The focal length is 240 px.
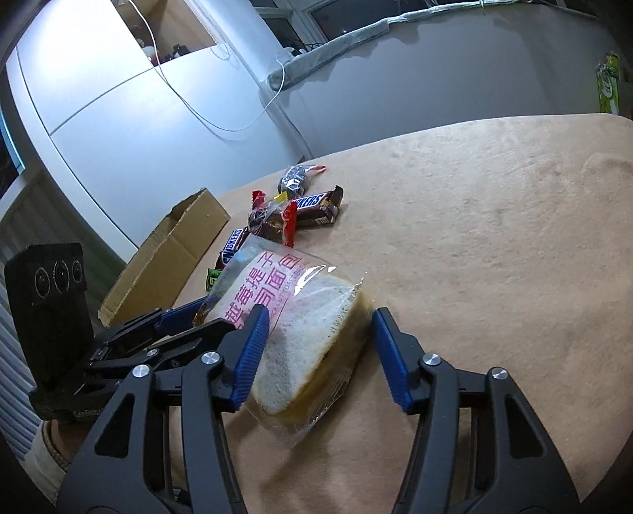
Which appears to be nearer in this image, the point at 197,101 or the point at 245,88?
the point at 197,101

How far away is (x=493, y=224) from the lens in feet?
0.439

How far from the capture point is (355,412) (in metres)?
0.102

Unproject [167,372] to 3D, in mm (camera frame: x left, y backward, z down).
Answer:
(55, -68, 44)

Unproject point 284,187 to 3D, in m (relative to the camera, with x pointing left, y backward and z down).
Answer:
(0.041, -0.284, -0.077)

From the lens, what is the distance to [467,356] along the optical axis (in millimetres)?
94

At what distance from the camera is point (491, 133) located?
0.643ft

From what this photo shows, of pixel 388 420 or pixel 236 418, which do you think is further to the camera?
pixel 236 418

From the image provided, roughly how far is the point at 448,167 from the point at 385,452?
0.227 meters

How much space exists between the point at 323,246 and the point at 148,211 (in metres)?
0.401

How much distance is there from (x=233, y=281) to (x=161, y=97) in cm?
55.0

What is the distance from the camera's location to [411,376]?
0.068m

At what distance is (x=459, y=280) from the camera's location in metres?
0.124

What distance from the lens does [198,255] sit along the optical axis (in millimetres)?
318

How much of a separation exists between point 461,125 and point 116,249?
57.3cm

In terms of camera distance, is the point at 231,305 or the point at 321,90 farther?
the point at 321,90

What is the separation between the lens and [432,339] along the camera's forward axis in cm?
11.0
